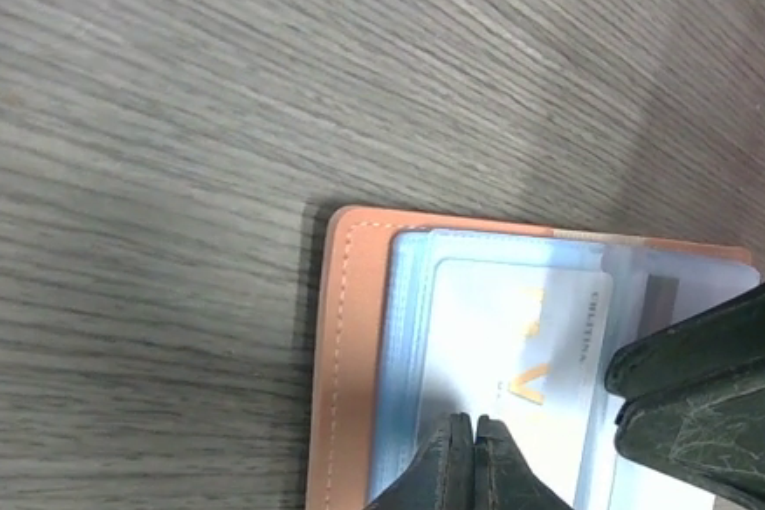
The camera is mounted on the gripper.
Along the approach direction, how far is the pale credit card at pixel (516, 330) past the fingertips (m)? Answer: I'd say 0.03 m.
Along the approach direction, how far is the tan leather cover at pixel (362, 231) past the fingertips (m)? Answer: I'd say 0.02 m.
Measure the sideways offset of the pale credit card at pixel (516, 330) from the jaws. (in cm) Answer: Estimate: 1 cm right.
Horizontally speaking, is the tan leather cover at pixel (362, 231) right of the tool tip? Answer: no
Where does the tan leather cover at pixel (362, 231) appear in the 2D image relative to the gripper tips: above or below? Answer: In the 2D image, the tan leather cover at pixel (362, 231) is above the gripper tips.
